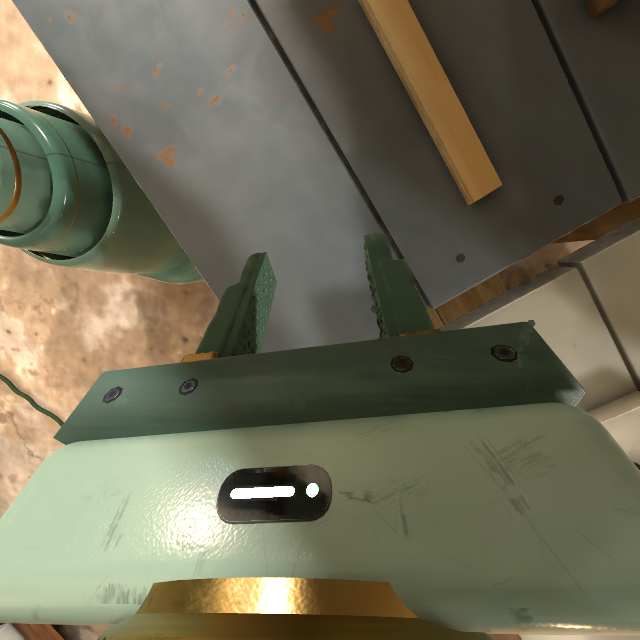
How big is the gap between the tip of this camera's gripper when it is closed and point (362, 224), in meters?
0.071

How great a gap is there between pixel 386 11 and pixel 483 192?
122 mm

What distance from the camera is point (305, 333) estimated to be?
0.222 meters

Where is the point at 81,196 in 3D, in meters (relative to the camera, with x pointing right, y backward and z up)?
(-0.433, -0.501, 0.224)

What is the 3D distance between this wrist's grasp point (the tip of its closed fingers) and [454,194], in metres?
0.116

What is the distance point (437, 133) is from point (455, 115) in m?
0.014

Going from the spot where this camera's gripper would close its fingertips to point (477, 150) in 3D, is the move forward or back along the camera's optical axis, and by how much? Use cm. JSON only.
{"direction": "forward", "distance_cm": 2.5}

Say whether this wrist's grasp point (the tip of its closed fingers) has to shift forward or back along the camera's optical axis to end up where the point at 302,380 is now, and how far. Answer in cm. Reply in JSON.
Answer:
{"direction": "back", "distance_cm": 8.8}

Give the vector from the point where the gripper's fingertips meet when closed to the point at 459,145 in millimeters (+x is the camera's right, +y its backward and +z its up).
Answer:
(90, -25, 78)

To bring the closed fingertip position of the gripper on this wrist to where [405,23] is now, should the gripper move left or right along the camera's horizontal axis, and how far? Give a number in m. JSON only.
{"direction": "right", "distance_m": 0.052}

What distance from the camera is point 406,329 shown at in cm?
8.4

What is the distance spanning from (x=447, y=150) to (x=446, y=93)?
3.2 centimetres

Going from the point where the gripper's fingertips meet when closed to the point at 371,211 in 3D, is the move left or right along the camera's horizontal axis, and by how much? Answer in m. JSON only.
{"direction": "right", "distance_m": 0.039}

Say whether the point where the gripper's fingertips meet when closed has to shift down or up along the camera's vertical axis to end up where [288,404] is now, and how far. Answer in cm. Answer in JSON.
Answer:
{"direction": "down", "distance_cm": 5.0}

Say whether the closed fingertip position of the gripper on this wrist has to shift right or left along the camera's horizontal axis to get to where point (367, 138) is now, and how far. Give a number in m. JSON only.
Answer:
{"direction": "right", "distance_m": 0.034}

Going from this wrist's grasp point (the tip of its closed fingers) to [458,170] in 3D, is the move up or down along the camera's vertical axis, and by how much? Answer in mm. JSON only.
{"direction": "up", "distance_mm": 64}

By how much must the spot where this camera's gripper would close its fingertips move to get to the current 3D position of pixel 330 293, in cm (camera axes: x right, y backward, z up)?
(0.9, -6.4, -1.2)

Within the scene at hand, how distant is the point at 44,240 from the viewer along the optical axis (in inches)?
19.83

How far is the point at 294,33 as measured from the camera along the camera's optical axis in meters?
0.180

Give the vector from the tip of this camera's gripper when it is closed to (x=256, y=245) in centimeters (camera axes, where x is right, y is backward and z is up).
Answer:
(-4.7, -6.2, 2.5)
